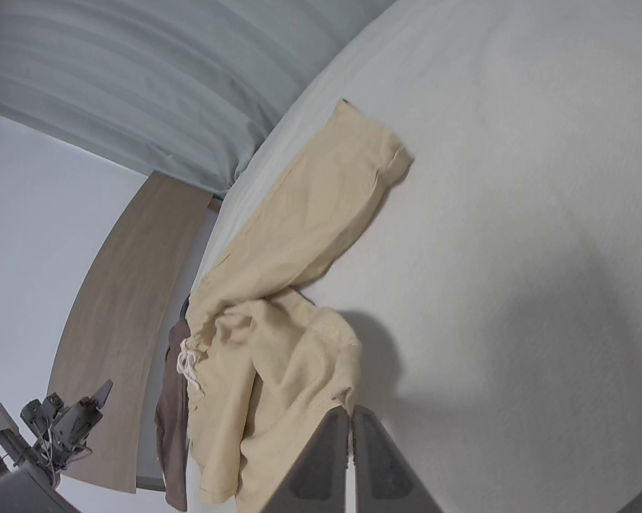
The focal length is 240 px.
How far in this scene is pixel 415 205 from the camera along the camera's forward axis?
0.410 feet

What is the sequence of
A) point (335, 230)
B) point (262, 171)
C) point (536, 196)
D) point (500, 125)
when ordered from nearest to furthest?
point (536, 196) < point (500, 125) < point (335, 230) < point (262, 171)

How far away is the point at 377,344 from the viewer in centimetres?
11.1

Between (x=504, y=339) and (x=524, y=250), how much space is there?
34 mm

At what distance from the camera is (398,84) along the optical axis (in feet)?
0.687

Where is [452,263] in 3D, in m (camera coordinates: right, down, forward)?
(0.057, 0.002, 0.093)

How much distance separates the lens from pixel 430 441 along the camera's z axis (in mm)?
68

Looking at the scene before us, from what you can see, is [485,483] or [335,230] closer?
[485,483]

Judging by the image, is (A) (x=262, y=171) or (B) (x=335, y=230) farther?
(A) (x=262, y=171)

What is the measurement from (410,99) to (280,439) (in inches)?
10.75

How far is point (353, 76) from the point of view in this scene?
373mm

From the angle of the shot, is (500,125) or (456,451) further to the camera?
(500,125)

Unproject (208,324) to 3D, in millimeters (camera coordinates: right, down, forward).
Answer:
(-141, 81, 273)

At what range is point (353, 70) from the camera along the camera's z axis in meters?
0.398

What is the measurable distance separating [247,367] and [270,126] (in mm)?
1191

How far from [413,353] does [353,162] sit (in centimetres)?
15.0

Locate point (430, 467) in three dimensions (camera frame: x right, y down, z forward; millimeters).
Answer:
(40, 80, 62)

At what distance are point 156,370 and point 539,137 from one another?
113.7 centimetres

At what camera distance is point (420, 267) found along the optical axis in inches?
4.24

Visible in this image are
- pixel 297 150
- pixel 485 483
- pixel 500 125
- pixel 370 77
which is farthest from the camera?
pixel 297 150

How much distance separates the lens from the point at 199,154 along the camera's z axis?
119.5 cm

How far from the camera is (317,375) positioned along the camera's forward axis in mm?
118

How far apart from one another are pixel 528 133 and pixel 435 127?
0.211 ft
